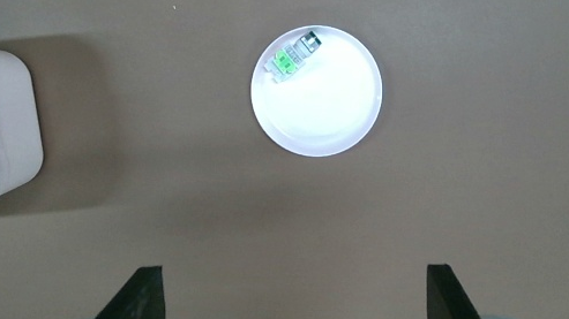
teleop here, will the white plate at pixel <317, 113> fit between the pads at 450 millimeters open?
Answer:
yes
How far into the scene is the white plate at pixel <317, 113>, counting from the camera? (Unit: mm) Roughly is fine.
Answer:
approximately 645 millimeters
